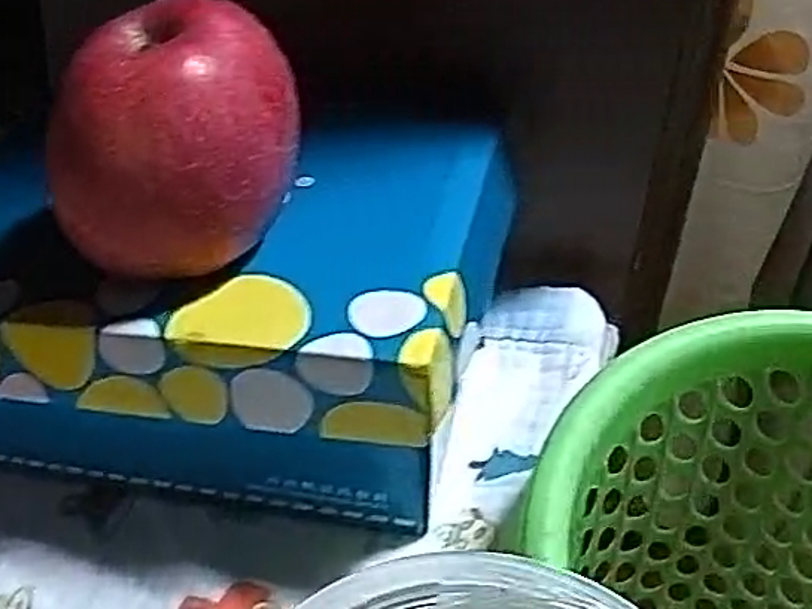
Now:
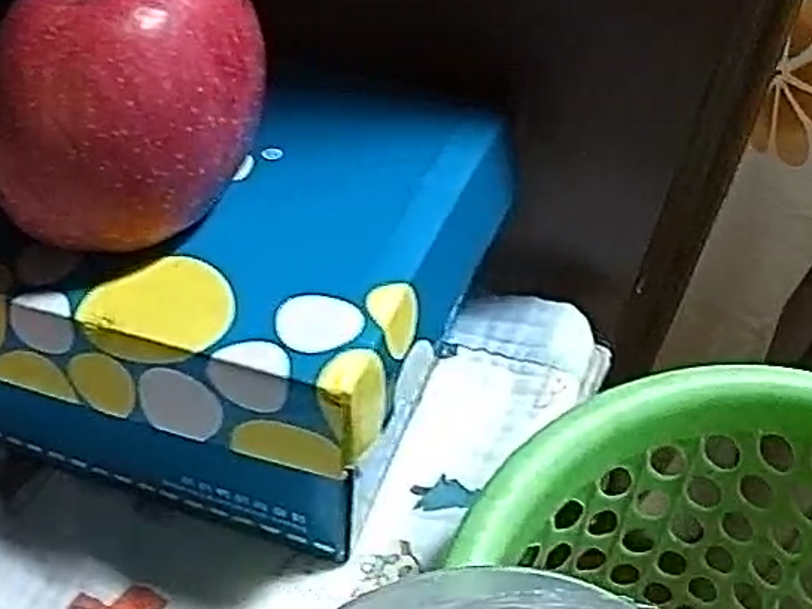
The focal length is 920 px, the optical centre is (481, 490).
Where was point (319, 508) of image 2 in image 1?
[401, 482]
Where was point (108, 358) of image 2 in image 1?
[199, 369]
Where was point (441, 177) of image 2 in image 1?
[461, 181]
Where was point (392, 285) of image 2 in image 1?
[442, 274]
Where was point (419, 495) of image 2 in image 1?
[477, 468]
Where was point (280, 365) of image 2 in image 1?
[362, 350]
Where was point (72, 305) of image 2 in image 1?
[159, 327]
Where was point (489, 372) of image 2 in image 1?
[517, 357]
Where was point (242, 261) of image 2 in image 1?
[305, 270]
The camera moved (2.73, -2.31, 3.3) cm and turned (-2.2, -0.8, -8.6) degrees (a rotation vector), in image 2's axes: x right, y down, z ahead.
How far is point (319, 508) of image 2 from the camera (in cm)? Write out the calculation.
Same point in image 1: (401, 482)
Lens distortion: small
With the camera's turn undone = (401, 482) rotated by (2.2, 0.8, 8.6) degrees = (419, 436)
Shift in x = 419 - 319 = 100 px
Pixels from centre = 419 - 481 = -62 px
Depth = (focal length · move right - pixels from centre · move ahead) / shift = (920 · 2.73 - (-62) · 3.3) / 100 = (2511.6 - (-204.6)) / 100 = 2716.2 / 100 = 27.2 cm
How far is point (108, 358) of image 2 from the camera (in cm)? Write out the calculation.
Same point in image 1: (199, 369)
Lens distortion: too large to triangulate
Depth ≈ 23.2 cm
